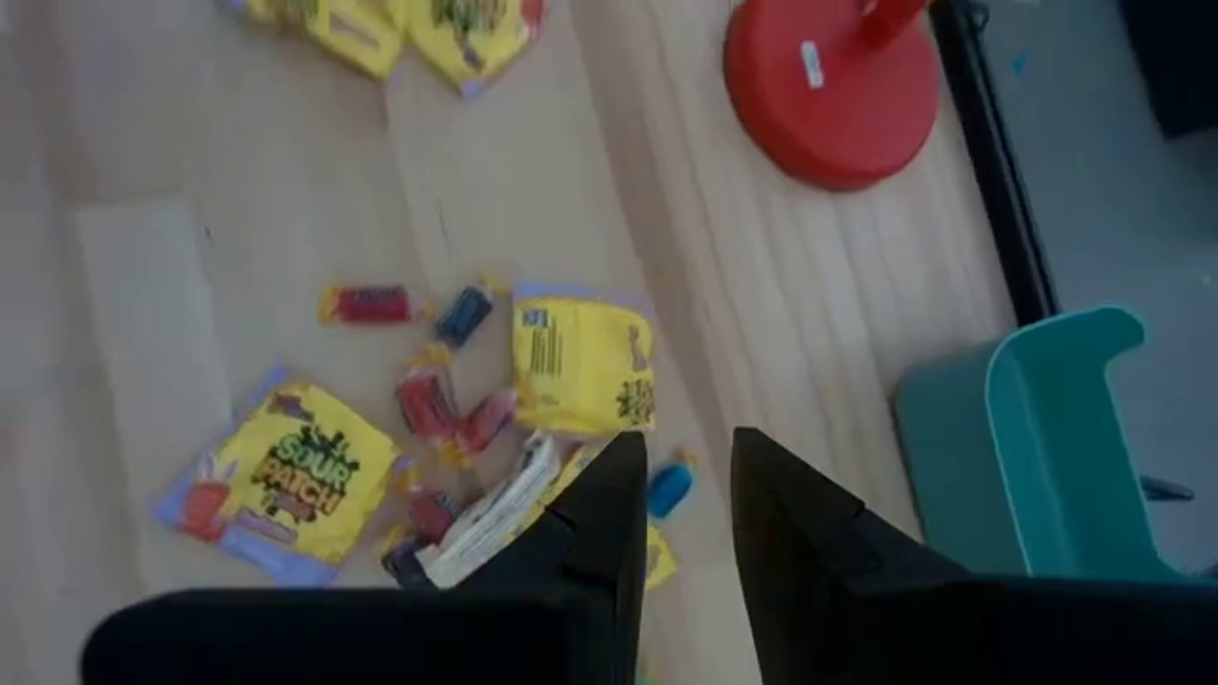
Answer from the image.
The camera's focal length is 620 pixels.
Q: Which direction, left or right, would the yellow packet @ 581,335 need to go to end up on the other side of the Sour Patch packet @ 276,495 as seen by the camera? Return JSON.
A: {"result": "left"}
Q: A mislabeled point sits on the yellow packet @ 581,335 although it was supposed to mark the Sour Patch packet @ 276,495. Is the mistake an offset to the right or left? Return JSON.
A: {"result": "right"}
Q: Measuring distance in pixels from the image's bottom edge, which of the Sour Patch packet @ 276,495 or the yellow packet @ 581,335 is farther? Return JSON.
A: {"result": "the yellow packet"}
Q: Treating the image as a 2D array with row 0 at the bottom, is the yellow packet @ 581,335 in a lower-numbered row than the Sour Patch packet @ 276,495? Return JSON.
A: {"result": "no"}
Q: Looking at this photo's reflection in a mirror, which side of the picture is the blue bin @ 1013,436 on, left or right? Return JSON.
A: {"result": "left"}
Q: Suppose the robot wants the blue bin @ 1013,436 to leave its view as fast as possible. Should it rotate the camera right or left? Return JSON.
A: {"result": "left"}
